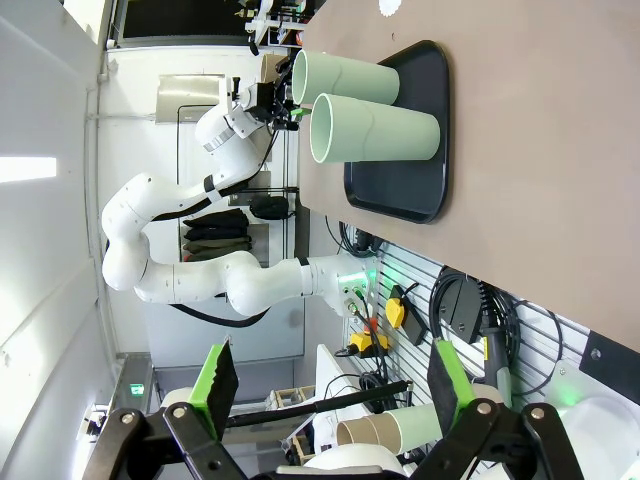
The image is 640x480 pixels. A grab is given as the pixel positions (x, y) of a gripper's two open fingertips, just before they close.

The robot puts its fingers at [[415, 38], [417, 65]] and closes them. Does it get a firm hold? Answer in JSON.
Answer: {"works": true}

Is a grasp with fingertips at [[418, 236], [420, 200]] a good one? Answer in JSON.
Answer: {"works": true}

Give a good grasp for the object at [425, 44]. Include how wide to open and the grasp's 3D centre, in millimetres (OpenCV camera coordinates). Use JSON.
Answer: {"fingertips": [[418, 34], [420, 66]], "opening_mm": 52, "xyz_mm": [145, -293, 466]}

